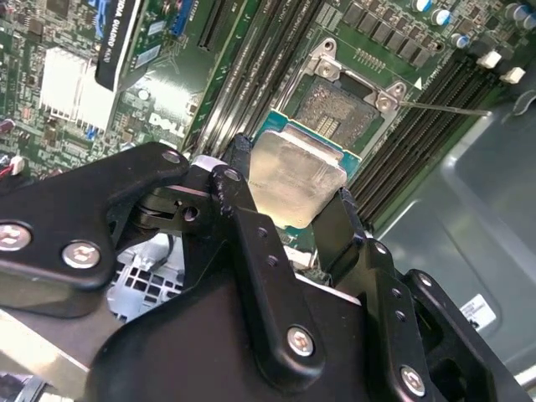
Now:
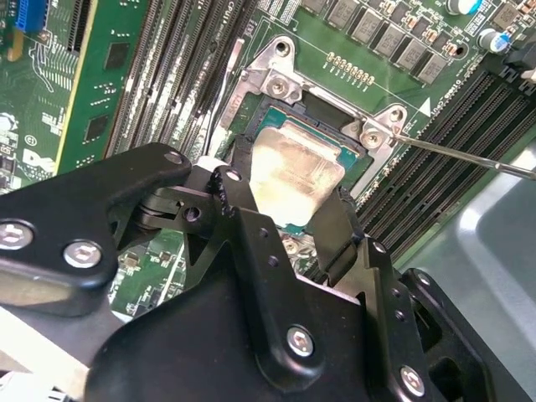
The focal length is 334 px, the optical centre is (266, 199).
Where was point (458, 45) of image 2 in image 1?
[438, 43]
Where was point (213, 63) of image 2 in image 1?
[284, 55]
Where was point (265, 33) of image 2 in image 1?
[318, 36]
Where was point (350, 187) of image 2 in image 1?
[367, 140]
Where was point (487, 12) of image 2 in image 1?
[455, 23]
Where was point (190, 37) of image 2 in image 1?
[272, 39]
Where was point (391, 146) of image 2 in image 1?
[396, 110]
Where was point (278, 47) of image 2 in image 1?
[326, 45]
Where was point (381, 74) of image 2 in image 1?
[390, 62]
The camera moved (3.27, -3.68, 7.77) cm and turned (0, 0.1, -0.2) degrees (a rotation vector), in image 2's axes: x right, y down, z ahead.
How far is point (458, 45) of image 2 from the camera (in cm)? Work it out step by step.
Match in image 1: (438, 43)
Lens distortion: small
With the camera's turn undone = (438, 43) rotated by (0, -0.1, 0.2) degrees = (438, 44)
Parallax in x = 438 - 458 = -20 px
Pixels from centre = 438 - 266 = 172 px
Depth = (focal length * move right - pixels from centre * move ahead) / parallax = (334 * 3.27 - 172 * 7.77) / (-20) = (1092.18 - 1336.44) / (-20) = -244.26 / (-20) = 12.2 cm
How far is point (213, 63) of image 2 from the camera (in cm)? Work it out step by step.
Match in image 1: (284, 55)
Lens distortion: small
With the camera's turn undone = (284, 55) rotated by (0, -0.1, 0.2) degrees = (284, 55)
Parallax in x = 284 - 213 = 71 px
Pixels from centre = 284 - 266 = 18 px
Depth = (focal length * move right - pixels from centre * move ahead) / parallax = (334 * 3.27 - 18 * 7.77) / 71 = (1092.18 - 139.86) / 71 = 952.32 / 71 = 13.4 cm
